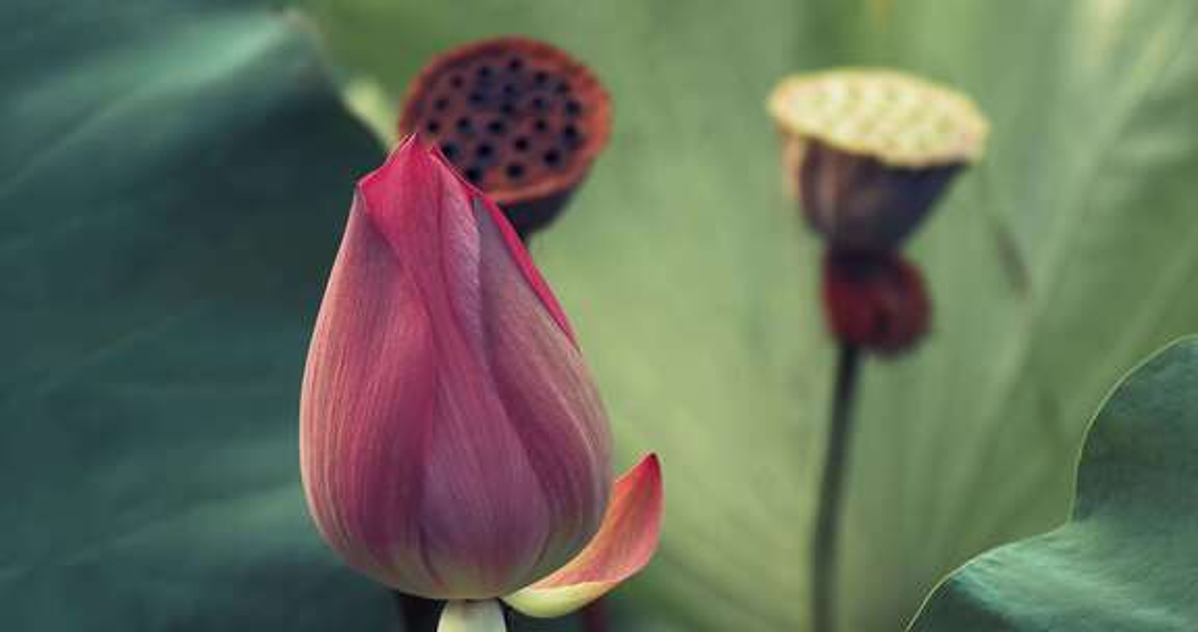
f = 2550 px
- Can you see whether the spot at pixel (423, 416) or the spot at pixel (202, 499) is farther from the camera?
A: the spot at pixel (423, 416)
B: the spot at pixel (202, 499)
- B
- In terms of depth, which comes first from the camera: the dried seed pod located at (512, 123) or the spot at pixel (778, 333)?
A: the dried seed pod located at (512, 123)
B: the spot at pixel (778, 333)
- A
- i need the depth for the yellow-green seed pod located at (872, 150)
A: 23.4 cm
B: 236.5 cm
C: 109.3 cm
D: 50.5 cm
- C
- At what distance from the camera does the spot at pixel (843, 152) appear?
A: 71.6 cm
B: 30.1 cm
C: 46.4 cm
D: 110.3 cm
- D
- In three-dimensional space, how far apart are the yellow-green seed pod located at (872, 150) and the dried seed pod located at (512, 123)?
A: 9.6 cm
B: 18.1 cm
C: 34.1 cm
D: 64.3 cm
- B
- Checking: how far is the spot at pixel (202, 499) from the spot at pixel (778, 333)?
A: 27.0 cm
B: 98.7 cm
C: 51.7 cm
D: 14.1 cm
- C
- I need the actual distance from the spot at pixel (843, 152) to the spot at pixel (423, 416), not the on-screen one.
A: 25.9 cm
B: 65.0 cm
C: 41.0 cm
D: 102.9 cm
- C
